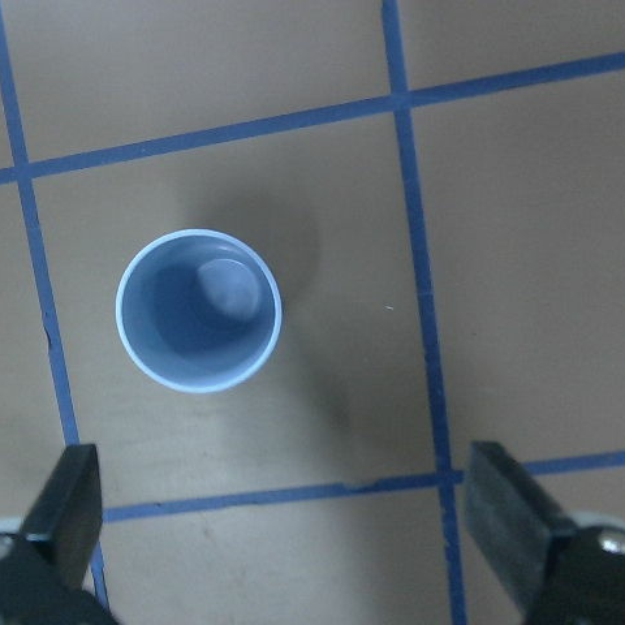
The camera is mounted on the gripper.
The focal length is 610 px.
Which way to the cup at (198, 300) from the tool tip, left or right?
Left.
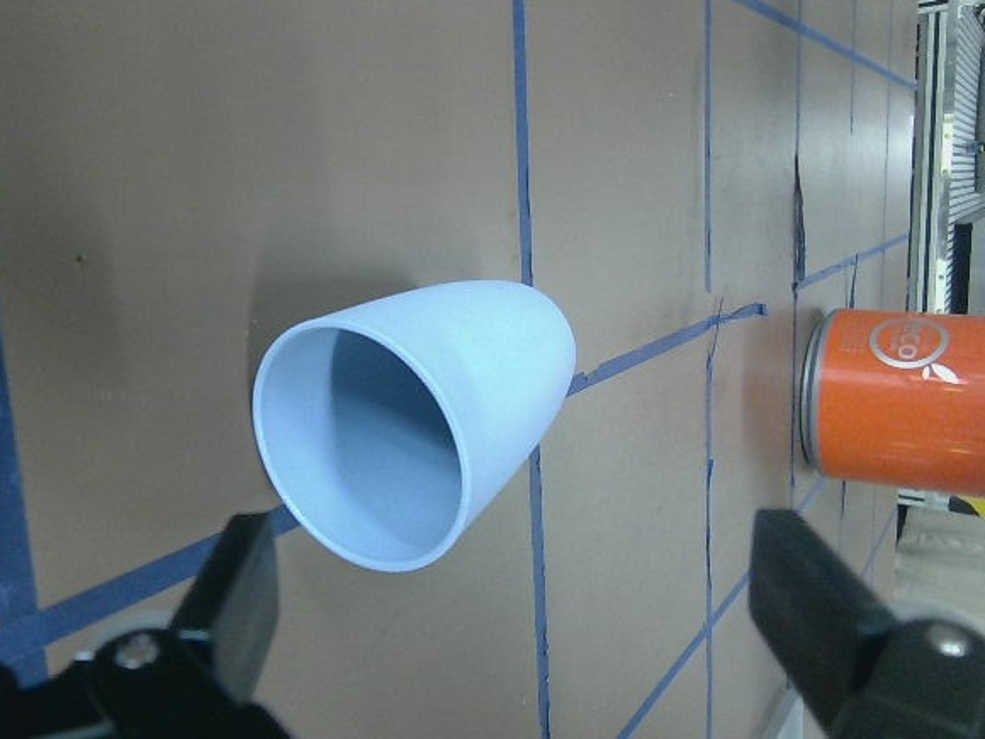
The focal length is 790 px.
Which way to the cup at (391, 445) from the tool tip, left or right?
Left.
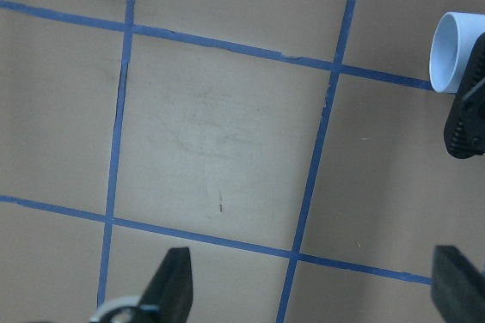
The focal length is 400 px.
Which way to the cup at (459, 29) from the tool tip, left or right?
Right.
